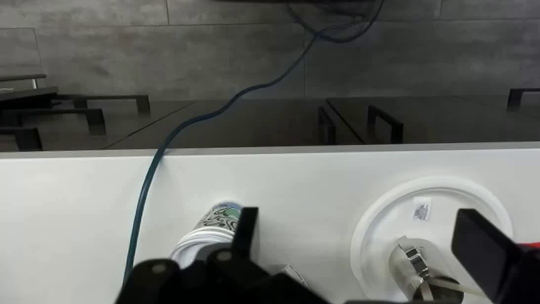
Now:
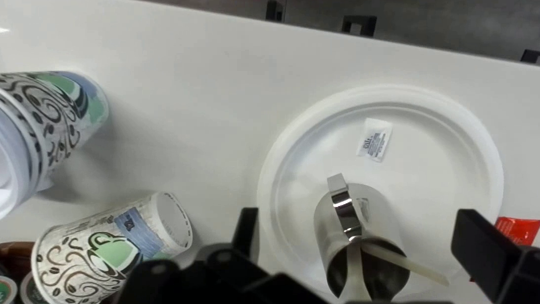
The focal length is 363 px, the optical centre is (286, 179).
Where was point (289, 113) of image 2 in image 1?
[364, 202]
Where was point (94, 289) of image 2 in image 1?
out of view
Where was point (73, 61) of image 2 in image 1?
[229, 194]
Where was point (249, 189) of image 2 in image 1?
[343, 253]
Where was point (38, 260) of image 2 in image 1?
out of view
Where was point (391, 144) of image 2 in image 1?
[433, 210]
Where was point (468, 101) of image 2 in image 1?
[477, 177]
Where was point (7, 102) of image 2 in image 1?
hidden
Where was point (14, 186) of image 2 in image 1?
hidden
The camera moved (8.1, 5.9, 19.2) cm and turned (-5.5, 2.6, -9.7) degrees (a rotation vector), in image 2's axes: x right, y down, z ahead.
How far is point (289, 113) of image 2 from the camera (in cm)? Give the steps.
Match in image 1: (364, 202)
Lens distortion: small
Without the rotation = (364, 202) rotated by (5.5, -2.6, 9.7) degrees = (345, 179)
Parallax in y = 179 − 113 = 66 px
Pixels from centre = 179 − 179 = 0 px
Depth = (focal length × move down − pixels from centre × move ahead) / parallax = (363 × 5.9 − 0 × 19.2) / 66 = (2141.7 − 0) / 66 = 2141.7 / 66 = 32.4 cm
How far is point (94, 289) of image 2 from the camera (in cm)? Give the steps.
Match in image 1: out of view, so can't triangulate
Depth ≈ 31.5 cm
